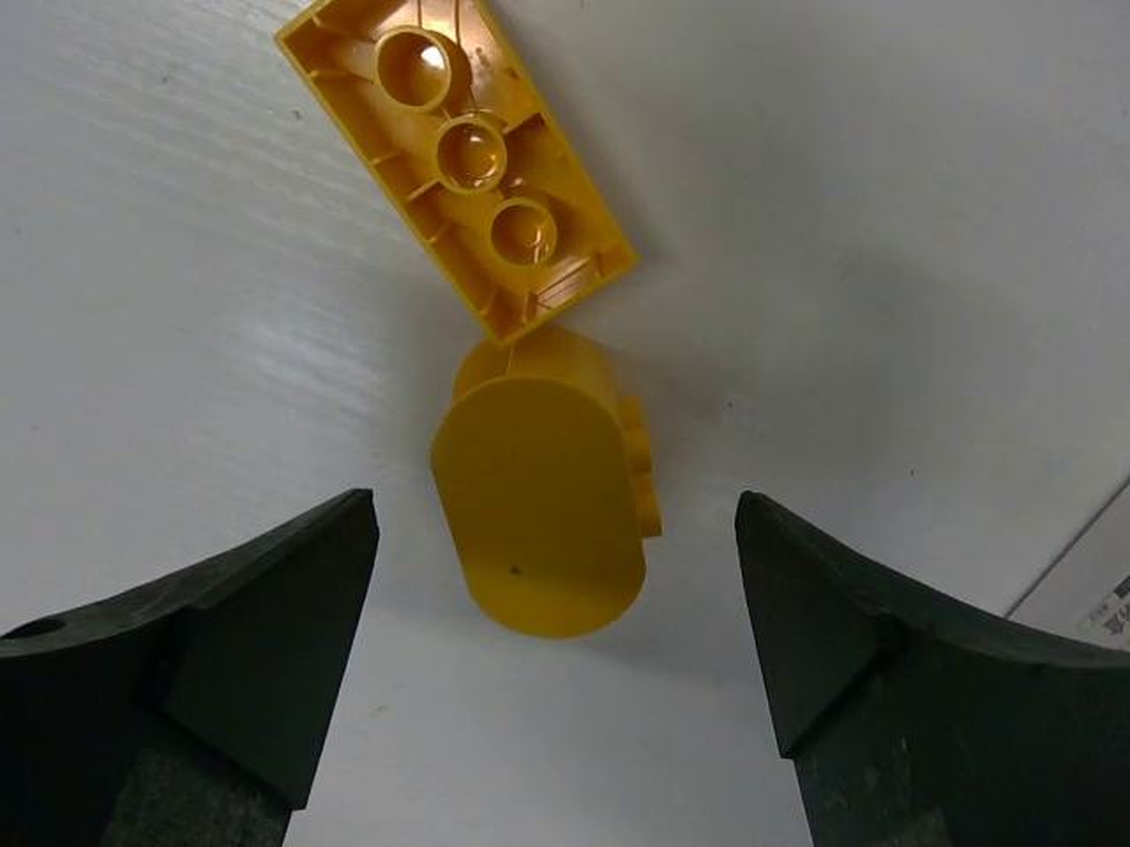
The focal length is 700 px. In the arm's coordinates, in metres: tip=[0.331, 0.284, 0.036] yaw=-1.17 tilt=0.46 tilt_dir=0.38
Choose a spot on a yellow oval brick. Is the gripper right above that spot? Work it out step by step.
Yellow oval brick: pixel (539, 503)
Where the gripper would land: (553, 507)
Offset right in the picture ~ -0.002 m
Offset up in the picture ~ 0.007 m
Picture right, in the arm's axes = (cos(yaw), sin(yaw)) = (cos(-1.17), sin(-1.17)) = (0.390, -0.921)
Picture up, in the arm's axes = (-sin(yaw), cos(yaw)) = (0.921, 0.390)
Move = offset right * picture right + offset up * picture up = -0.002 * (0.390, -0.921) + 0.007 * (0.921, 0.390) = (0.006, 0.005) m
Goal = tip + move = (0.331, 0.284) + (0.006, 0.005) = (0.337, 0.289) m
Length of the move = sqrt(0.006**2 + 0.005**2) = 0.008 m
Lined up (within 0.02 m)? 0.008 < 0.02, so yes
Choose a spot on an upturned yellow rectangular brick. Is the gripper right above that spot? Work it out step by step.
Upturned yellow rectangular brick: pixel (456, 159)
Where the gripper would land: (553, 507)
Offset right in the picture ~ -0.016 m
Offset up in the picture ~ 0.071 m
Picture right, in the arm's axes = (cos(yaw), sin(yaw)) = (cos(-1.17), sin(-1.17)) = (0.390, -0.921)
Picture up, in the arm's axes = (-sin(yaw), cos(yaw)) = (0.921, 0.390)
Move = offset right * picture right + offset up * picture up = -0.016 * (0.390, -0.921) + 0.071 * (0.921, 0.390) = (0.059, 0.042) m
Goal = tip + move = (0.331, 0.284) + (0.059, 0.042) = (0.390, 0.326) m
Length of the move = sqrt(0.059**2 + 0.042**2) = 0.072 m
Lined up (within 0.02 m)? 0.072 >= 0.02, so no
